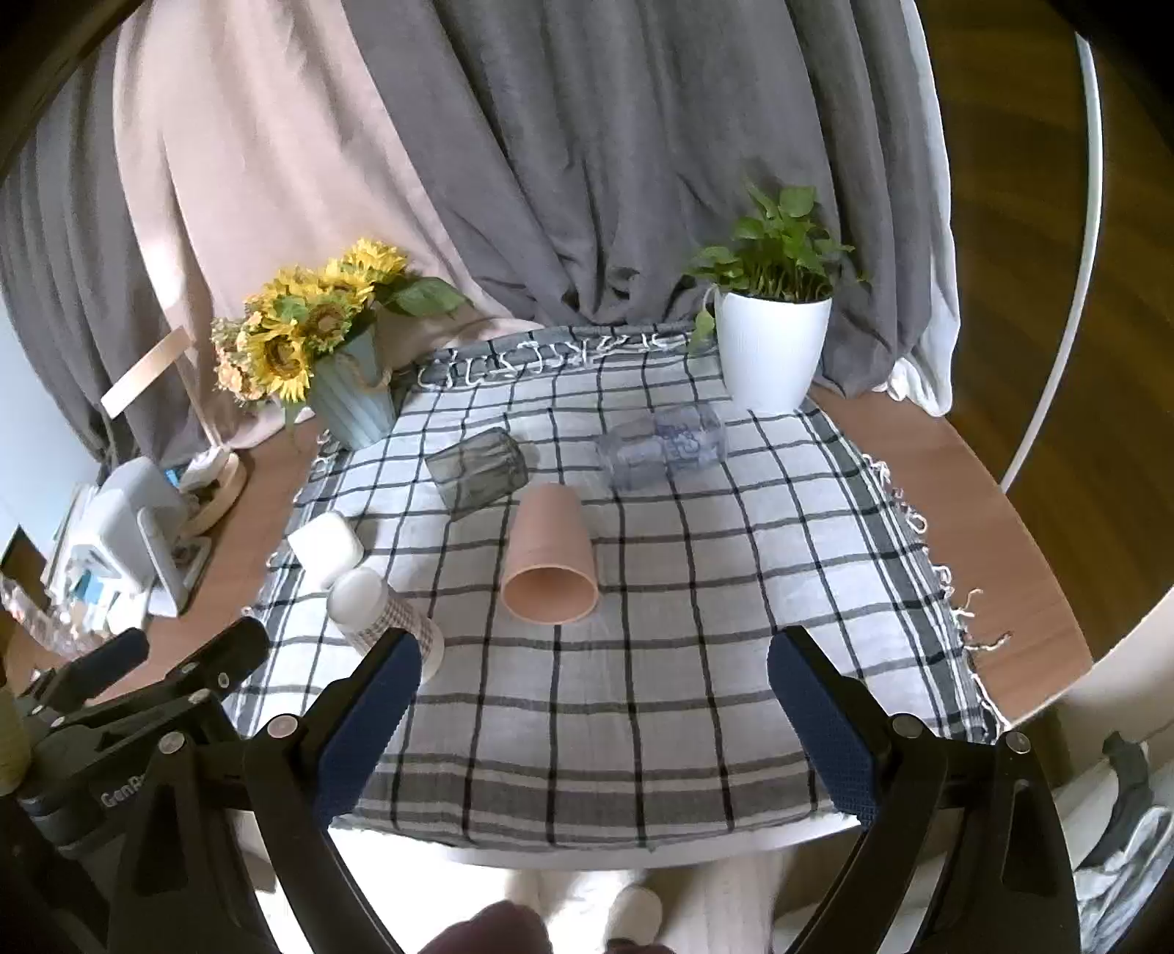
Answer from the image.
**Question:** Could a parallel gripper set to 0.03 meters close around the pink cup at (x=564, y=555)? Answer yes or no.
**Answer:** No.

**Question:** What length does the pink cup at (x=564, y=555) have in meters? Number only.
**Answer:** 0.123

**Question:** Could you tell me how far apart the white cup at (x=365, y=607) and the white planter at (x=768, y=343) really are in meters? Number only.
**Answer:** 0.467

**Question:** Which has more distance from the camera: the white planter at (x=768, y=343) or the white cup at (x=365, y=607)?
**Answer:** white planter

